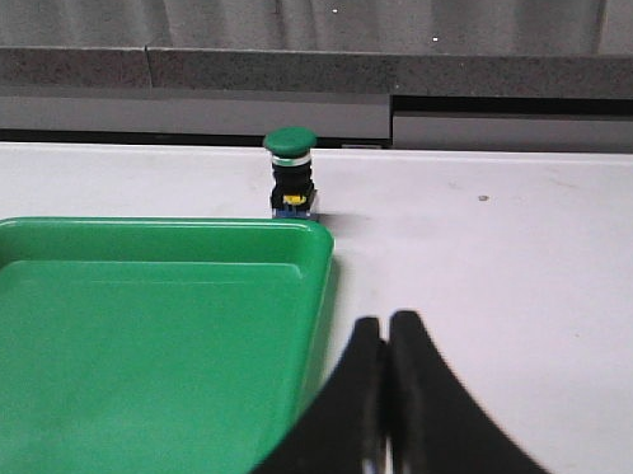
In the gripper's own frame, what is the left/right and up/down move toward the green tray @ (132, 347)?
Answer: Left by 15 centimetres; down by 14 centimetres.
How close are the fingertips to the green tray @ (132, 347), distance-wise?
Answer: Roughly 30 centimetres.
